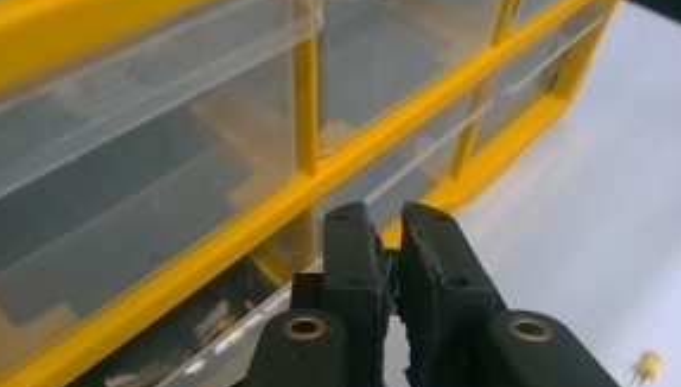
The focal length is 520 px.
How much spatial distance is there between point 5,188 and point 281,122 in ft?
0.27

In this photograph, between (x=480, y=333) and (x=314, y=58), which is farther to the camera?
(x=314, y=58)

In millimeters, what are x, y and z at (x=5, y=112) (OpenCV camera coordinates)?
(-60, -15, 92)

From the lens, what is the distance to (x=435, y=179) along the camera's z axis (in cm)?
30.7

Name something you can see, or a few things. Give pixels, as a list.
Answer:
- small green pin (390, 264)

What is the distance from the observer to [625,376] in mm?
266

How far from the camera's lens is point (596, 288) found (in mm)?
301

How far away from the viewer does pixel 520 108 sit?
351 millimetres

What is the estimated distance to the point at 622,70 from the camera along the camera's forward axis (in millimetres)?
444

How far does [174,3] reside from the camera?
0.10 meters

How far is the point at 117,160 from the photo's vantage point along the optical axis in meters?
0.13

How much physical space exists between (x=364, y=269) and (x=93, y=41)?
0.212ft

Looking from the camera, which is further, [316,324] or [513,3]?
[513,3]

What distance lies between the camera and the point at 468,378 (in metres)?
0.08

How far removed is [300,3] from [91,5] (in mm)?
52

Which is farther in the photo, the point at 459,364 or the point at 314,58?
the point at 314,58

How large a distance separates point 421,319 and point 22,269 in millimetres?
99

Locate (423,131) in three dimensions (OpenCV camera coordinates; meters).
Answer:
(0.037, -0.027, 0.229)
